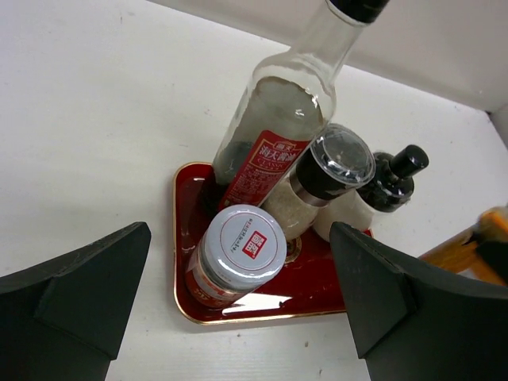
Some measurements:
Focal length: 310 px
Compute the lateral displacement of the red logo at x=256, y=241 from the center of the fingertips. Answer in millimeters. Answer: Estimate: 11 mm right.
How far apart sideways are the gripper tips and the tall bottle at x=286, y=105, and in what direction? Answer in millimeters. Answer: For the tall bottle at x=286, y=105: 29 mm right.
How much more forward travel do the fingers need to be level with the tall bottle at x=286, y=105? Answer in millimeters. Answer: Close to 86 mm.
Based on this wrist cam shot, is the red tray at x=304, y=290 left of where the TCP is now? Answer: No.
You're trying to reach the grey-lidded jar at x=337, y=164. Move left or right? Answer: Going by the photo, right.
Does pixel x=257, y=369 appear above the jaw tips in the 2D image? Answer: No.
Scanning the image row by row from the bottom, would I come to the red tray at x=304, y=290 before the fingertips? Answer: Yes.
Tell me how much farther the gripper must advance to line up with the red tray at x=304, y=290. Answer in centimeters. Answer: Approx. 4.9 cm.
